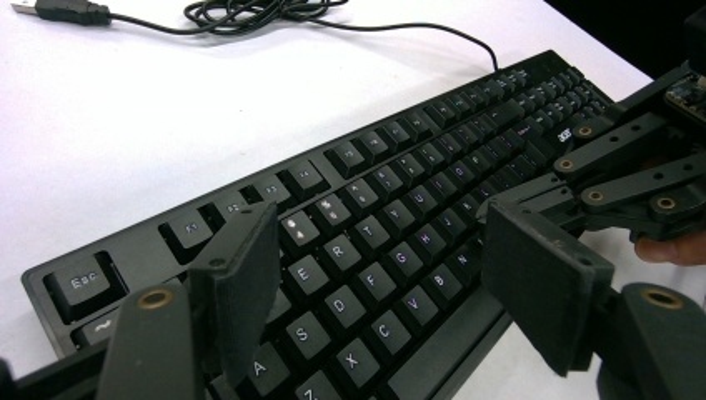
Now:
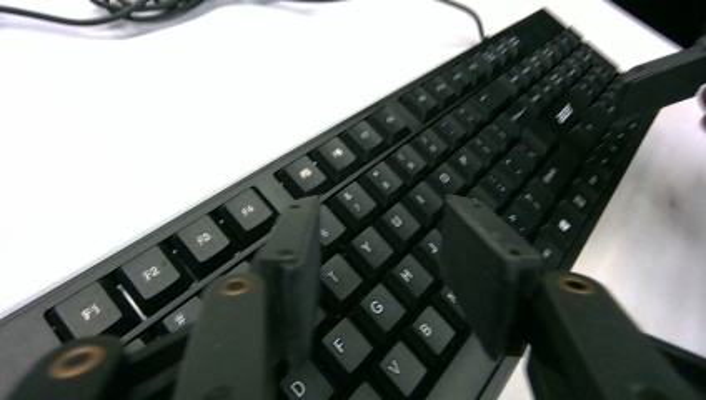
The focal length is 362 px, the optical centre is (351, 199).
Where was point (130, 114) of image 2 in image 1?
[211, 102]
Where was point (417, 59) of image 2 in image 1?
[439, 81]
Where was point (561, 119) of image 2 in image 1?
[563, 138]
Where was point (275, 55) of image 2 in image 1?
[323, 69]
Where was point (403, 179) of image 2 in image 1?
[426, 169]
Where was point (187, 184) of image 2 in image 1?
[252, 158]
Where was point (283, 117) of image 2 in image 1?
[328, 116]
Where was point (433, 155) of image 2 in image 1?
[451, 154]
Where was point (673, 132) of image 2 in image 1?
hidden
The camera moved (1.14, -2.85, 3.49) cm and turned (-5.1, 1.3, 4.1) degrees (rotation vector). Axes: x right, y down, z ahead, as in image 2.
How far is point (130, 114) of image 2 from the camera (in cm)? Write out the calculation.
In image 1: (211, 102)
Lens distortion: small
With the camera's turn undone = (211, 102) rotated by (5.1, -1.3, -4.1) degrees = (189, 77)
Disparity in x = 189 − 130 = 59 px
Pixels from centre = 189 − 351 = -162 px
Depth = (focal length × move right − pixels from centre × move ahead) / disparity = (362 × 1.14 − (-162) × 3.49) / 59 = (412.68 − (-565.38)) / 59 = 978.06 / 59 = 16.6 cm
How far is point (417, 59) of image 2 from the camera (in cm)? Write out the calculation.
In image 1: (439, 81)
Lens distortion: small
With the camera's turn undone = (439, 81) rotated by (5.1, -1.3, -4.1) degrees = (423, 39)
Disparity in y = 39 − 59 = -20 px
Pixels from centre = 39 − 199 = -160 px
Depth = (focal length × move down − pixels from centre × move ahead) / disparity = (362 × (-2.85) − (-160) × 3.49) / (-20) = (-1031.7 − (-558.4)) / (-20) = -473.3 / (-20) = 23.7 cm
